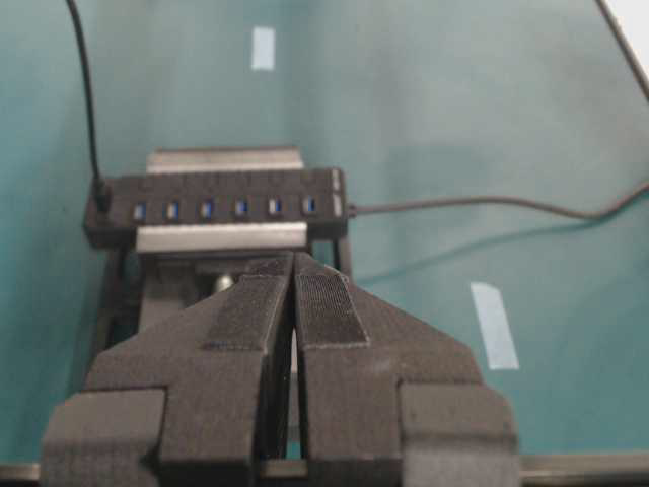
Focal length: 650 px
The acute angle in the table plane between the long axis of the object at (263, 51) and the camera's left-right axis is 87°.
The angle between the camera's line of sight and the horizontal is 53°.
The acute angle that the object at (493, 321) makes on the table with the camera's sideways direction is 87°.
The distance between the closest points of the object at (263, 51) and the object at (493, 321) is 0.26 m.
